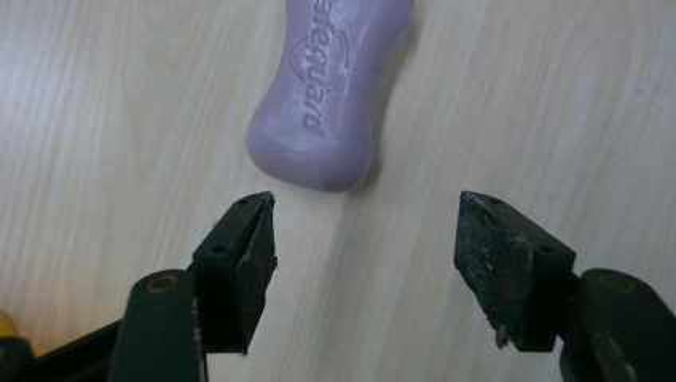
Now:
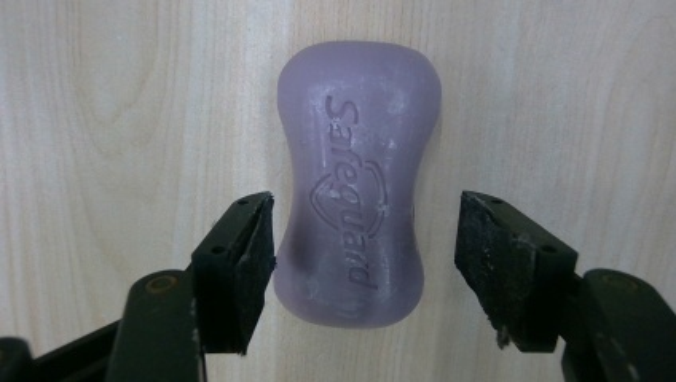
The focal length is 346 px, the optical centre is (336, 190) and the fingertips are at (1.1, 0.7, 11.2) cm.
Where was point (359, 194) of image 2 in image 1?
[326, 55]
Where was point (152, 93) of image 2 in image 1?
out of view
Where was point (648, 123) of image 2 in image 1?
[597, 77]
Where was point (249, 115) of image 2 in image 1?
[264, 14]
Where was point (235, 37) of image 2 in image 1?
out of view
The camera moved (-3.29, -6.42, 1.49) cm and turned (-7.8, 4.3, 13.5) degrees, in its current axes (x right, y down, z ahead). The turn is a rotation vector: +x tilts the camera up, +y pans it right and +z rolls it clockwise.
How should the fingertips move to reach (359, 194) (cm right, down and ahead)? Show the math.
In image 1: (326, 55)
Lens distortion: small
Without the rotation = (326, 55) rotated by (7.8, -4.3, -13.5) degrees = (259, 6)
Shift in y = 6 − 194 = -188 px
Pixels from centre = 6 − 190 = -184 px
Depth = (focal length × move down − pixels from centre × move ahead) / shift = (346 × (-6.42) − (-184) × 1.49) / (-188) = (-2221.32 − (-274.16)) / (-188) = -1947.16 / (-188) = 10.4 cm
Right of the camera = (x − centre x) × depth / focal length = (359 − 336) × 10.4 / 346 = 0.7 cm
Down from the camera = (y − centre y) × depth / focal length = (194 − 190) × 10.4 / 346 = 0.1 cm
Offset = (right, down, depth) − fingertips = (0.7, 0.1, 10.4) − (1.1, 0.7, 11.2) = (-0.4, -0.6, -0.8) cm
Would closing now pinch that exact spot? yes
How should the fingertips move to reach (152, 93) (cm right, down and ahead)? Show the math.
In image 1: out of view, so can't triangulate
Depth ≈ 13.0 cm
Right of the camera = (x − centre x) × depth / focal length = (152 − 336) × 13.0 / 346 = -6.9 cm
Down from the camera = (y − centre y) × depth / focal length = (93 − 190) × 13.0 / 346 = -3.6 cm
Offset = (right, down, depth) − fingertips = (-6.9, -3.6, 13.0) − (1.1, 0.7, 11.2) = (-8.0, -4.3, 1.8) cm
Would closing now pinch that exact spot? no
